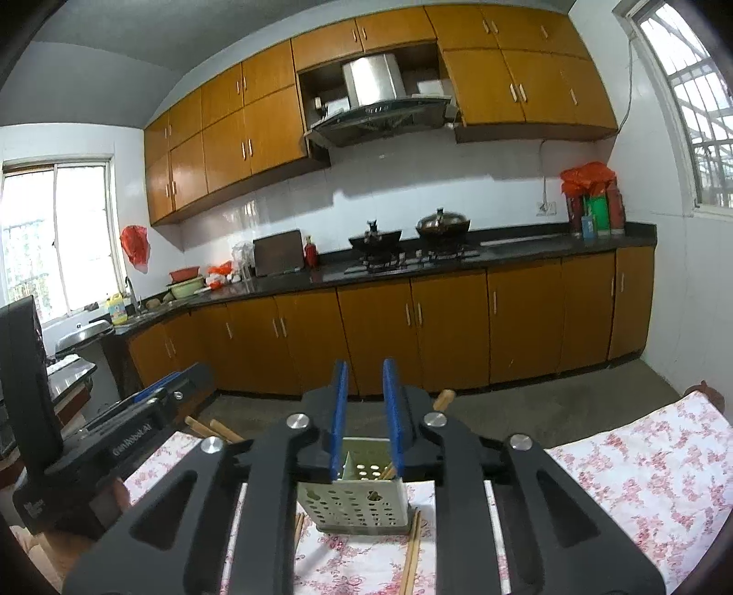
Input: the depth at pixel [310, 197]? [feet] Use a full sentence.
Output: From where the picture was taken, pixel [310, 197] is about 6.2 feet away.
Input: What depth does the camera see pixel [150, 136] at? [feet] Use a full sentence.
Output: Pixel [150, 136] has a depth from the camera of 5.4 feet.
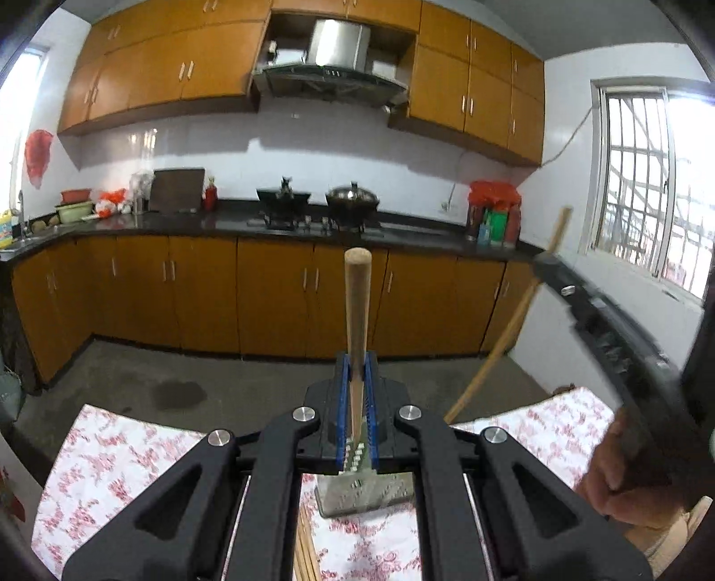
Input: the depth at pixel [202, 297]? [feet] Use a full sentence.
Output: From where the picture was taken, pixel [202, 297] is about 4.1 feet away.
Input: What depth does the camera see pixel [213, 305] at? [feet] Use a full sentence.
Output: Pixel [213, 305] has a depth from the camera of 4.2 feet.
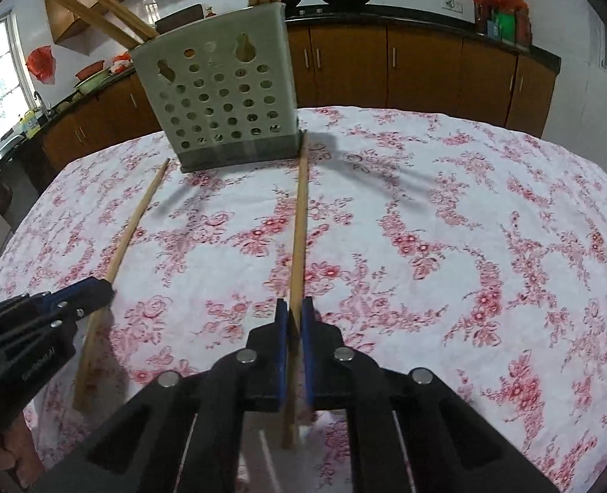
Input: the depth at pixel [395, 205]? [feet] Use a full sentence.
Output: From where the picture was taken, pixel [395, 205] is about 0.6 feet away.
Input: What depth does the camera see pixel [353, 224] at? [feet] Use a full sentence.
Output: Pixel [353, 224] has a depth from the camera of 0.5 feet.
